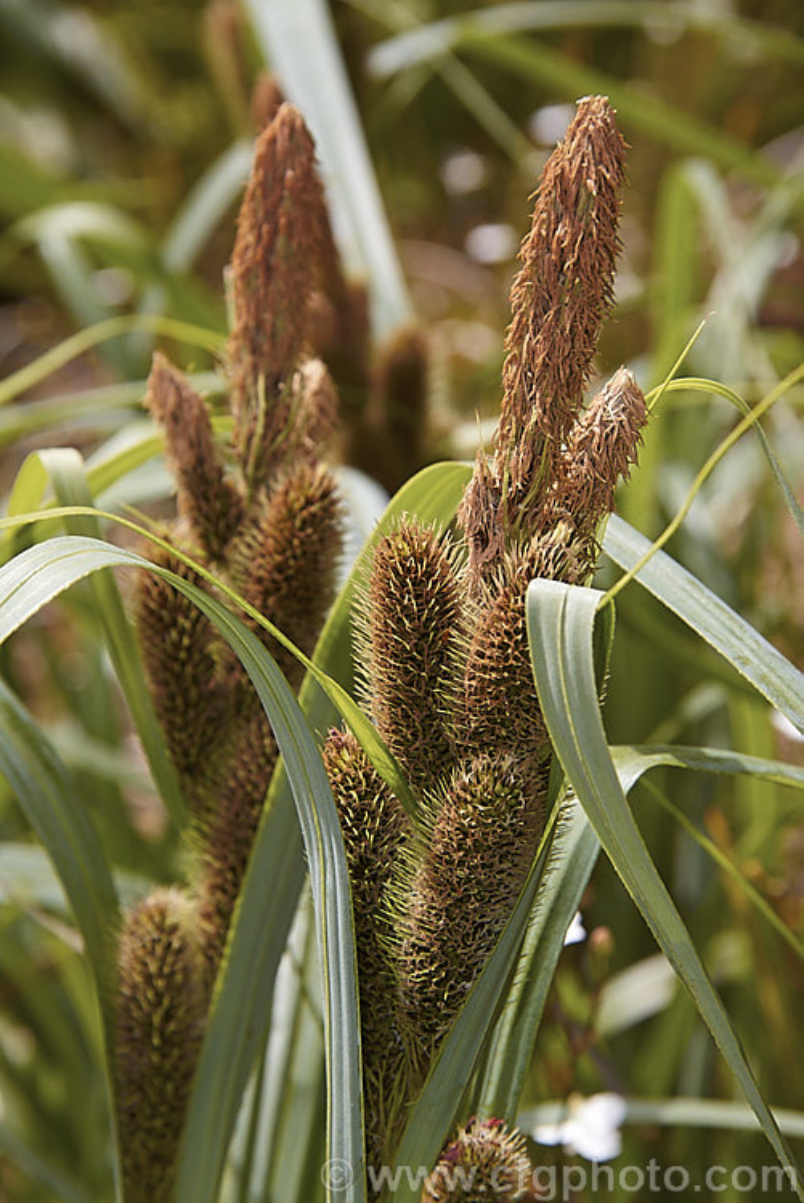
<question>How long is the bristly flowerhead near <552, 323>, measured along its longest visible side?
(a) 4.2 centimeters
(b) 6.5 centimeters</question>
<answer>(b) 6.5 centimeters</answer>
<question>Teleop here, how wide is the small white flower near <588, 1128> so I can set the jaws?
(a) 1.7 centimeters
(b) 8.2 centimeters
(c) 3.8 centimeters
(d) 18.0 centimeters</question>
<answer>(a) 1.7 centimeters</answer>
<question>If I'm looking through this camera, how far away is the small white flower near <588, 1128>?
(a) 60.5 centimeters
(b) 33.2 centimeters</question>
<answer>(b) 33.2 centimeters</answer>
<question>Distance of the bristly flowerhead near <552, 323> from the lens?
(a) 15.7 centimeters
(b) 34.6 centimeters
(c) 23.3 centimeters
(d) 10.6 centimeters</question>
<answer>(c) 23.3 centimeters</answer>
